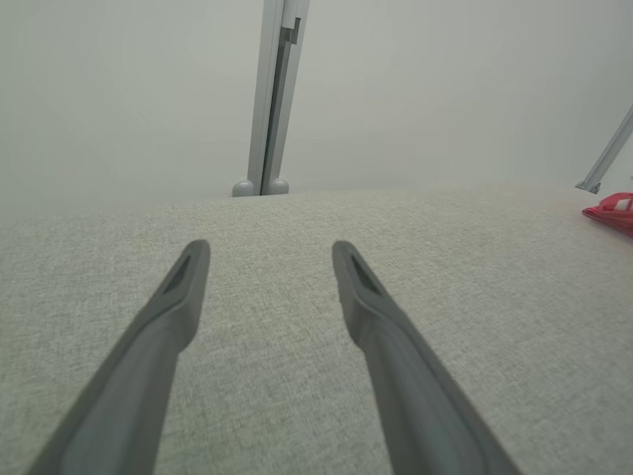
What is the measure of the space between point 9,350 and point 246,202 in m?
0.183

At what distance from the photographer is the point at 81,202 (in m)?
0.460

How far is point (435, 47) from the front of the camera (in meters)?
0.585

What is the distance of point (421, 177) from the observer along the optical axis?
0.764 meters

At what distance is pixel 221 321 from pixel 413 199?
9.44 inches

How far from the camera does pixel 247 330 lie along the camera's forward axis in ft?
0.492

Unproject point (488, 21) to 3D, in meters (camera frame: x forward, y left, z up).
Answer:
(0.601, -0.317, 0.398)

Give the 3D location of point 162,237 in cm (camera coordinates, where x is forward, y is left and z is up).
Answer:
(20.4, 10.1, 0.0)

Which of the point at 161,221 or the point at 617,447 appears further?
the point at 161,221

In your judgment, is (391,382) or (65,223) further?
(65,223)

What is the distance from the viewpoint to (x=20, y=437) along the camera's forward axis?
95 millimetres

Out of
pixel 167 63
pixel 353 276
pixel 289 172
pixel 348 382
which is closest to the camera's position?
pixel 353 276

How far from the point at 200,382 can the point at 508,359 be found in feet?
0.476

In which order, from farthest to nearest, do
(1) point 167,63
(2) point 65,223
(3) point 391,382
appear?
(1) point 167,63, (2) point 65,223, (3) point 391,382

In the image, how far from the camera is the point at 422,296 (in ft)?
0.639

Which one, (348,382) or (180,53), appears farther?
(180,53)

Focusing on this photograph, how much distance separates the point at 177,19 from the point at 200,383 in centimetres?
45.3

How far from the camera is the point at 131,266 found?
6.84 inches

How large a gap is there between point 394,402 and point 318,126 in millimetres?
560

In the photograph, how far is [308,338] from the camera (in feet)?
0.504

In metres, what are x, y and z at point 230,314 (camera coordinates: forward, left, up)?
(0.156, 0.042, -0.038)

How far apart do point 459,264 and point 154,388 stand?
0.702 ft

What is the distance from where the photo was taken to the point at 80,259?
0.172 meters
